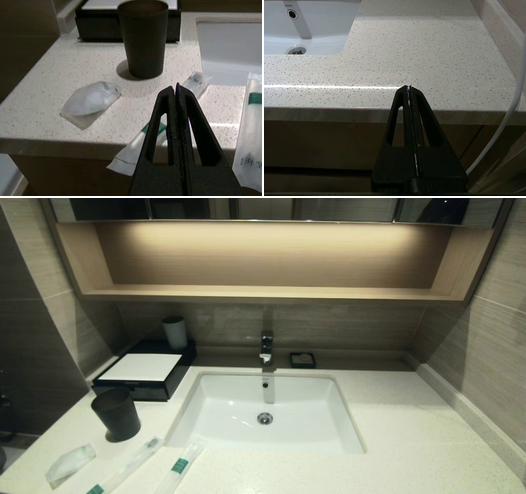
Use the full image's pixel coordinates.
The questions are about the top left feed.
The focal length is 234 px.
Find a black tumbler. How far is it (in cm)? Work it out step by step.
Position in the image: (143, 35)
Edge pixels: (123, 39), (165, 39)
Size in the image = 165 − 123 = 42 px
Actual size ≈ 6.5 cm
Depth = focal length × actual size ÷ size in the image = 234 × 6.5 ÷ 42 = 36.2 cm
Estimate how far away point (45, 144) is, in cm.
30.7
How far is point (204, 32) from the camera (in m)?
0.63
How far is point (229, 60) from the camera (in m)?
0.66
